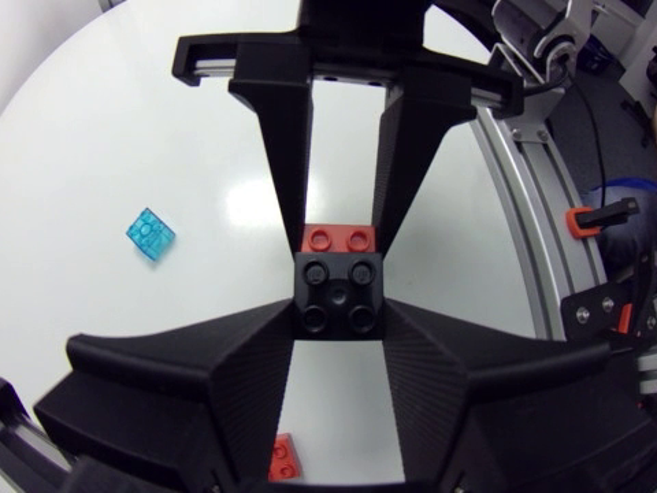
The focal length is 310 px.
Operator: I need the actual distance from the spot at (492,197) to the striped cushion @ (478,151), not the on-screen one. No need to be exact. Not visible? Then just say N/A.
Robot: N/A
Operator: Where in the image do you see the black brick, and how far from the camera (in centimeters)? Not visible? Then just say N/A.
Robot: (338,296), 11 centimeters
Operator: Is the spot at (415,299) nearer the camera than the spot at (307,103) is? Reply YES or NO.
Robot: NO.
